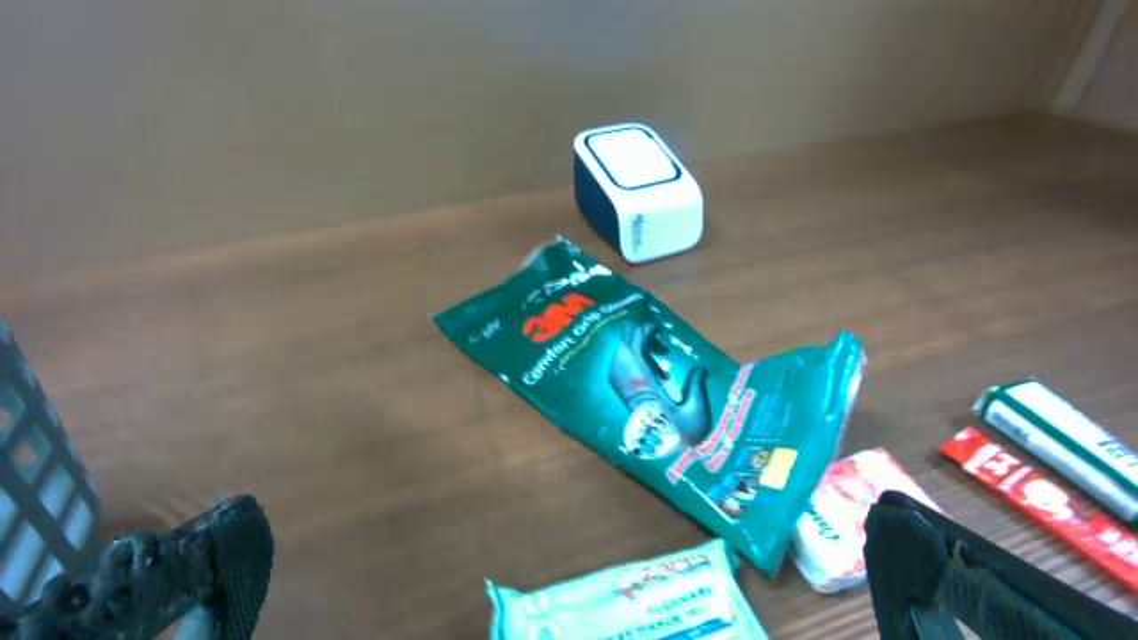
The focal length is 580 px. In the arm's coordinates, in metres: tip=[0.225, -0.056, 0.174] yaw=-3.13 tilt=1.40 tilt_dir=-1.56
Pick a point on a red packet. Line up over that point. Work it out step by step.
Red packet: pixel (1085, 527)
Going straight down, the gripper lands: below the image
Gap right in the image ~ 0.259 m
Gap up in the image ~ 0.117 m
Image right, in the arm's axes = (cos(yaw), sin(yaw)) = (cos(-3.13), sin(-3.13)) = (-1.000, -0.012)
Image up, in the arm's axes = (-sin(yaw), cos(yaw)) = (0.012, -1.000)
Move = gap right * image right + gap up * image up = 0.259 * (-1.000, -0.012) + 0.117 * (0.012, -1.000) = (-0.258, -0.120) m
Target = tip + move = (0.225, -0.056) + (-0.258, -0.120) = (-0.033, -0.176) m
Length of the move = sqrt((-0.258)**2 + (-0.120)**2) = 0.285 m
Lined up to begin with (within 0.02 m)? 0.285 >= 0.02, so no
